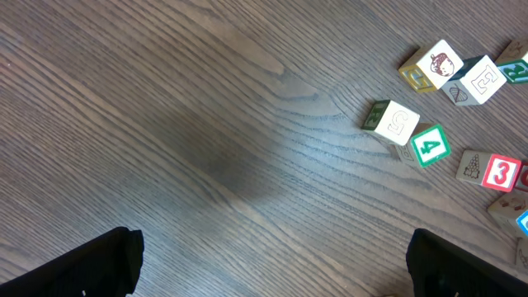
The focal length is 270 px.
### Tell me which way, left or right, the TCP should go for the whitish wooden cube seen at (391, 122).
Right

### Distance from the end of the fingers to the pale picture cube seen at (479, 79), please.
Approx. 243 mm

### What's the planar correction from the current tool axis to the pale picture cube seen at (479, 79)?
183 mm right and 26 mm up

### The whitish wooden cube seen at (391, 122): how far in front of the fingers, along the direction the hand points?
Approx. 142 mm

